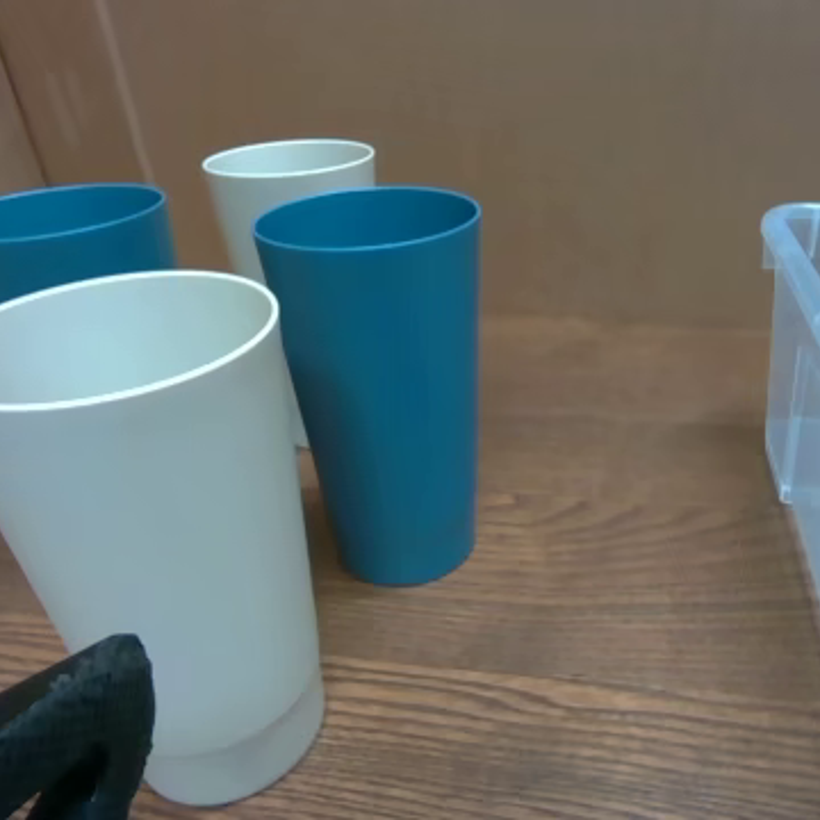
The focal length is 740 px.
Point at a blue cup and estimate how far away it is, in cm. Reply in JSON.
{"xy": [370, 374], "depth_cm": 28.3}
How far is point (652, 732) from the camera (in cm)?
27.6
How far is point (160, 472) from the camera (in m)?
0.183
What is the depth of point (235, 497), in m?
0.201
